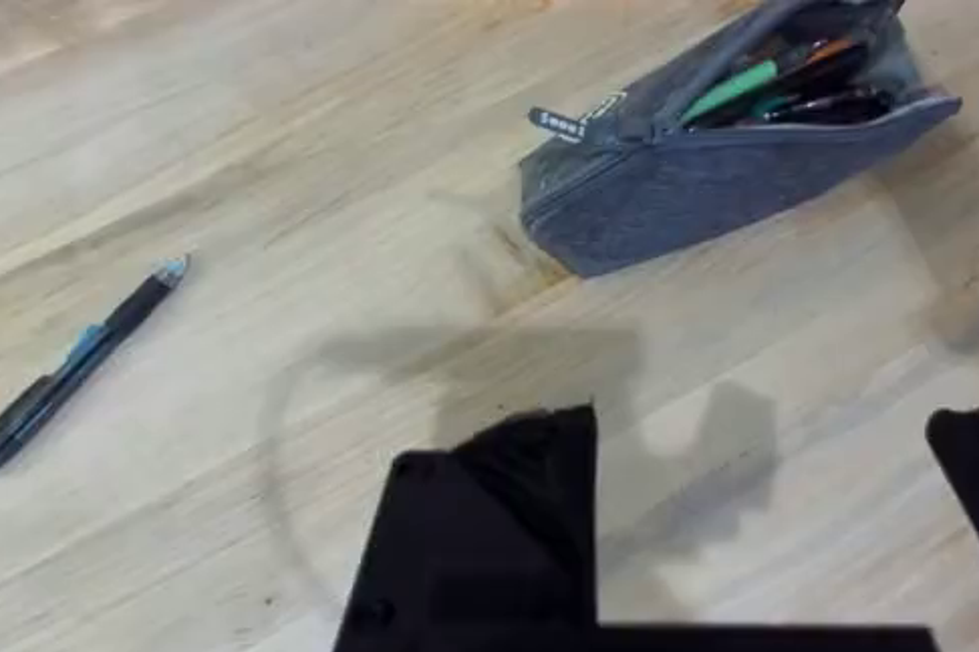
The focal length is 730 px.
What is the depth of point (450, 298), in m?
0.405
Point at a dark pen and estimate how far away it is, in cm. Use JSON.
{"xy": [13, 429], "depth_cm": 36.3}
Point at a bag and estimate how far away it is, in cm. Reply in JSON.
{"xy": [645, 184], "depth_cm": 35.3}
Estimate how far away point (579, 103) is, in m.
0.420
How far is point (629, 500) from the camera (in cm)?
41.6
